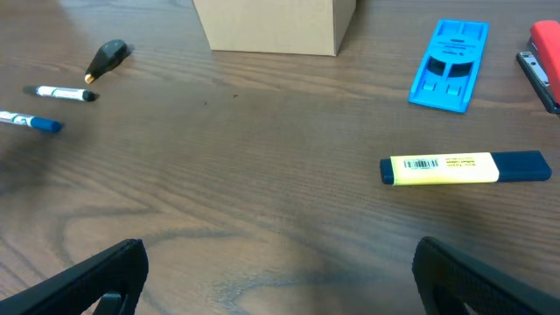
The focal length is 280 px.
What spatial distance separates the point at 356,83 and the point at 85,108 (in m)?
0.364

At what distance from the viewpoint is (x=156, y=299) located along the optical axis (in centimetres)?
21.1

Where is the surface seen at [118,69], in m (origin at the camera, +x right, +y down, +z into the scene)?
(-0.250, -0.136, 0.443)

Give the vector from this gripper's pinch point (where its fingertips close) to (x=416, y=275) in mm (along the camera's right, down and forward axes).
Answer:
(47, 5, 0)

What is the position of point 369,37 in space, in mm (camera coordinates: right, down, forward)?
(124, -160, 379)

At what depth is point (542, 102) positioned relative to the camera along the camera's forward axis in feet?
0.864

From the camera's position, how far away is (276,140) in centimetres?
29.1

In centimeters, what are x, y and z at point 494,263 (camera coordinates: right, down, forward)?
(14.5, 7.2, 18.8)

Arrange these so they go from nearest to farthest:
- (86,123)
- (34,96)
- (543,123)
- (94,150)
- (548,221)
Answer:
(548,221), (543,123), (94,150), (86,123), (34,96)

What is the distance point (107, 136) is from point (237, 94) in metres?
0.166

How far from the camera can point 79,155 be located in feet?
1.082

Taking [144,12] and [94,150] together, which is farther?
[144,12]

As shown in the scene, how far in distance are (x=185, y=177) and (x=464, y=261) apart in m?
0.251

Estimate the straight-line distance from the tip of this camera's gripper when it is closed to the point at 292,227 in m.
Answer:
0.136

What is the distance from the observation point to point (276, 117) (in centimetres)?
31.2

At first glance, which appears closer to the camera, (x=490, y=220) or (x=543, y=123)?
(x=490, y=220)

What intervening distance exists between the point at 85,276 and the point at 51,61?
23.56 inches

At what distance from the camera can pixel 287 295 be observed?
0.648 feet

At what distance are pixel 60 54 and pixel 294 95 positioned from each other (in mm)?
471

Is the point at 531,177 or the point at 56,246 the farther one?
the point at 56,246

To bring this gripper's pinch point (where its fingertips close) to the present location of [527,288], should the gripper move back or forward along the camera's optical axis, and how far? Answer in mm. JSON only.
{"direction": "back", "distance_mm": 35}

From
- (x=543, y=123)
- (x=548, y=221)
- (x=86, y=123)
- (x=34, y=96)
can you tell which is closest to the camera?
(x=548, y=221)

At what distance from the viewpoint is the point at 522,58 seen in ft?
0.965

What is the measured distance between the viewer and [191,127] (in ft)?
1.069

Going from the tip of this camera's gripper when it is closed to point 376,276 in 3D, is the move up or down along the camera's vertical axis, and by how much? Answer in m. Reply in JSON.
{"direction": "down", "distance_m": 0.048}

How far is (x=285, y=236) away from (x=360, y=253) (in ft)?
0.188

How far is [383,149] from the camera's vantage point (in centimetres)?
26.2
